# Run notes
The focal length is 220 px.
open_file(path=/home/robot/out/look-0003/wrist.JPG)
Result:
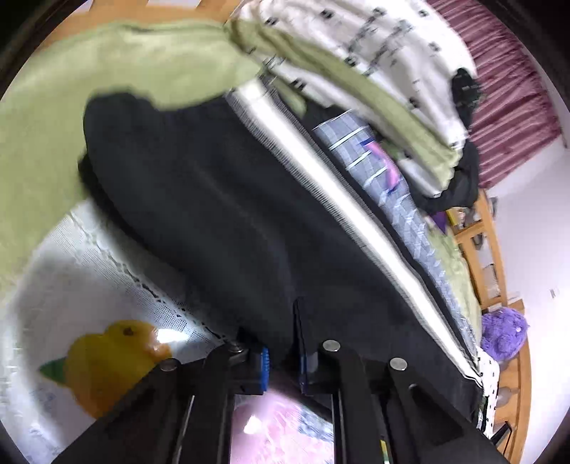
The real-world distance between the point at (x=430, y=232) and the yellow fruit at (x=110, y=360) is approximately 711 mm.
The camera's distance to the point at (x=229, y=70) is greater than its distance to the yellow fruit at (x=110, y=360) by 173 mm.
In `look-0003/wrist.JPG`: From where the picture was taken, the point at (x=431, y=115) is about 302 mm away.
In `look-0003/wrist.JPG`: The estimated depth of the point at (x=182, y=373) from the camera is 64 mm.
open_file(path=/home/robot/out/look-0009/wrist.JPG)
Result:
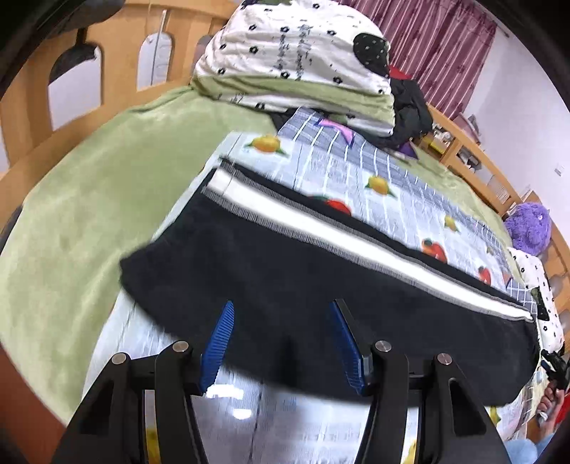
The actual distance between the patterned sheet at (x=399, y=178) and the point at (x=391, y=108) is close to 234 mm.
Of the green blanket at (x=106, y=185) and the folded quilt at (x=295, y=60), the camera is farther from the folded quilt.
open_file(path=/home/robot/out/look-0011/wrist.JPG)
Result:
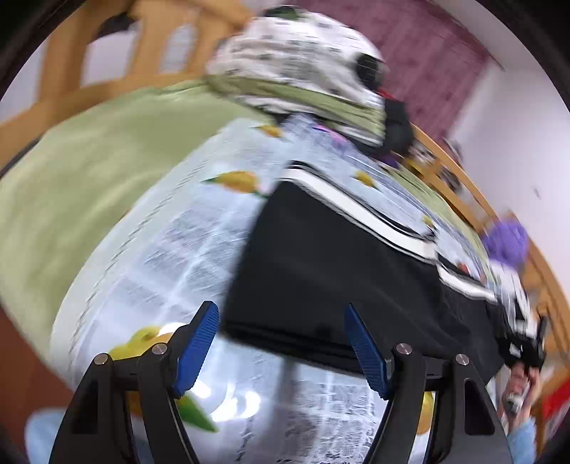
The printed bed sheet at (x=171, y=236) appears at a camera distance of 166 mm.
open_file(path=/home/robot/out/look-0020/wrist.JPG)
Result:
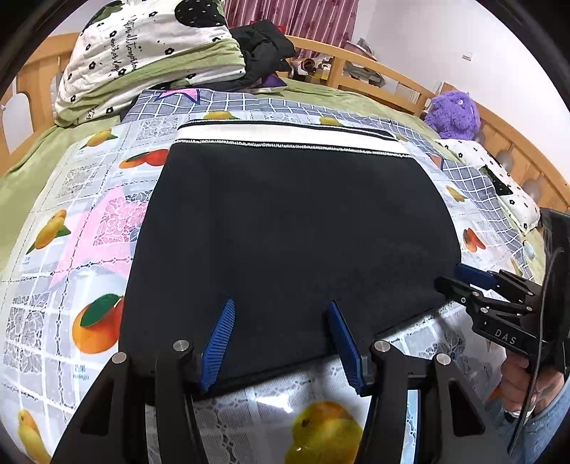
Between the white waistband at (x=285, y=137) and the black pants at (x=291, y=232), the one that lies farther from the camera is the white waistband.
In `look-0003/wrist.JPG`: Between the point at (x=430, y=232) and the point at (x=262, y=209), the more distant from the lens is the point at (x=430, y=232).
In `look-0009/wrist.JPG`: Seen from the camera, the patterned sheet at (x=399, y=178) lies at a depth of 508 mm.
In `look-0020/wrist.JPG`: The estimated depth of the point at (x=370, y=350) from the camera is 74 mm.
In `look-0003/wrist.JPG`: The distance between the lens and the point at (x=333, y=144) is 308 mm.
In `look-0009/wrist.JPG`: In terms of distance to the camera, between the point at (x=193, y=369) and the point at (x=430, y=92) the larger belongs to the point at (x=430, y=92).
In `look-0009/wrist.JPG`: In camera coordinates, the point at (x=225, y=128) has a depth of 414 mm.
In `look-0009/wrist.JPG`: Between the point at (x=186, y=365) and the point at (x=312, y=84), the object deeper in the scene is the point at (x=312, y=84).
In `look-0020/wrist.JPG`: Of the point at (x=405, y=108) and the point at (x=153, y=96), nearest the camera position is the point at (x=153, y=96).
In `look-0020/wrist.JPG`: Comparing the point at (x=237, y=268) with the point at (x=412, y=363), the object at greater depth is the point at (x=237, y=268).
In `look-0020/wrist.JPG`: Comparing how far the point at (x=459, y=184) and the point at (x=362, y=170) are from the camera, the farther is the point at (x=459, y=184).
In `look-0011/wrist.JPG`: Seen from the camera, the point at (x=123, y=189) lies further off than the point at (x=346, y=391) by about 31 mm.
